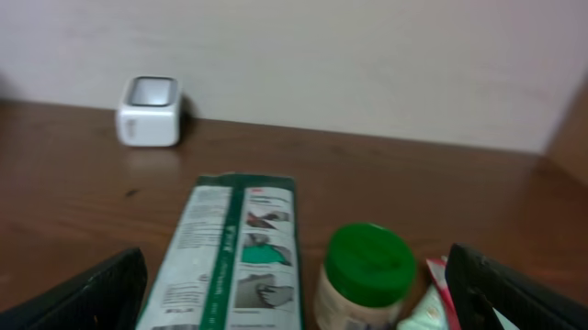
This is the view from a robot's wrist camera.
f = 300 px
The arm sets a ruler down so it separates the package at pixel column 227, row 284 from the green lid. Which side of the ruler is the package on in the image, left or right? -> Left.
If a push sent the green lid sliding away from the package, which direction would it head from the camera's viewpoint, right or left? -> Right.
